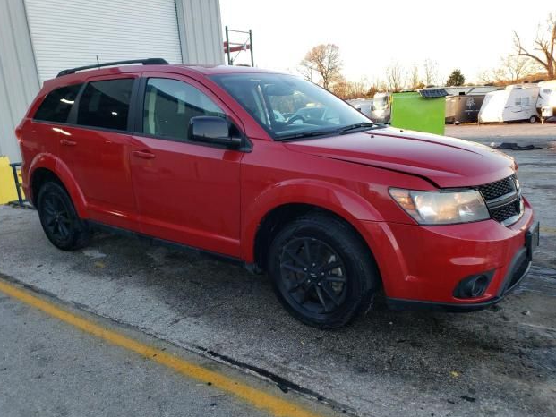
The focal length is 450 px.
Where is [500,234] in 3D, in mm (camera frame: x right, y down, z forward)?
(1232, 141, 2485)

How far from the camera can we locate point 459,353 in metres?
2.69

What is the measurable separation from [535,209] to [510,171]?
3.54m

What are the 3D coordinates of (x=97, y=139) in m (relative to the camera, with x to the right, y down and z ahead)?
(-1.60, -0.61, 3.96)

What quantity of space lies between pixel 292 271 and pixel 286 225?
319 mm

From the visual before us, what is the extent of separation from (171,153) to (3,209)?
545 cm

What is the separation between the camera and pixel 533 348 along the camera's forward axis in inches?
107

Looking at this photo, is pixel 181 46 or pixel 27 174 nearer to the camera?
pixel 27 174

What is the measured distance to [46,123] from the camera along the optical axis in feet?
15.0

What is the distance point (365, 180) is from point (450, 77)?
53.4 metres

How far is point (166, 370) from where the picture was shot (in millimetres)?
2640

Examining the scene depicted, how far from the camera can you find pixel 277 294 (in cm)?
317

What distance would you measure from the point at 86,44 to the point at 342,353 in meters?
9.83

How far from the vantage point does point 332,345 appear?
9.30 feet

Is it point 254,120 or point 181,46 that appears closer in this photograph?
point 254,120

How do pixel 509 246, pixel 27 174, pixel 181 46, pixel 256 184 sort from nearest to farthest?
pixel 509 246 → pixel 256 184 → pixel 27 174 → pixel 181 46

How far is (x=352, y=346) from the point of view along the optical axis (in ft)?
9.25

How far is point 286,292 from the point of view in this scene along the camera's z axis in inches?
122

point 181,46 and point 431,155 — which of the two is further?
point 181,46

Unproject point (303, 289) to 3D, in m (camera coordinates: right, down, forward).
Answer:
(0.17, 0.55, 3.02)

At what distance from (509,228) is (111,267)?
3.48m

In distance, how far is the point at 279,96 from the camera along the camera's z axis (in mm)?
3607

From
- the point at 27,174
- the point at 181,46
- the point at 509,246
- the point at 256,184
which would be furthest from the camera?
the point at 181,46
